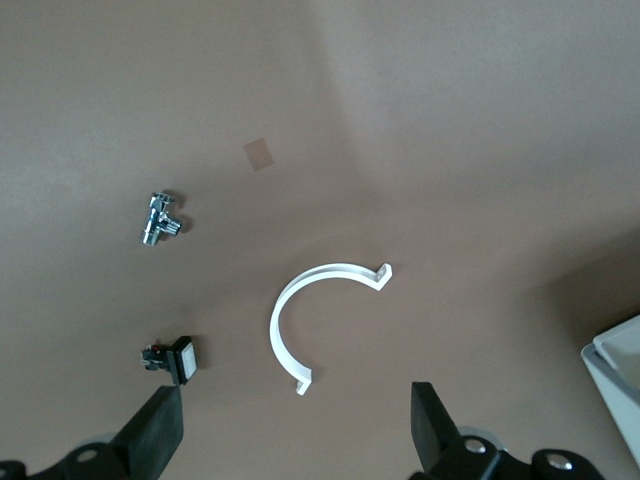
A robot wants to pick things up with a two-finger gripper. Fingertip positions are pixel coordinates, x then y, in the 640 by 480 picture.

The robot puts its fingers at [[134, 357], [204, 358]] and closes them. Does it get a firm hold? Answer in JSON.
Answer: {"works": true}

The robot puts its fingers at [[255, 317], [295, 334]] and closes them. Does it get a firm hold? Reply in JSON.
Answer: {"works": true}

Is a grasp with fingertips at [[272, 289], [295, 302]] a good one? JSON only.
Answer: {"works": true}

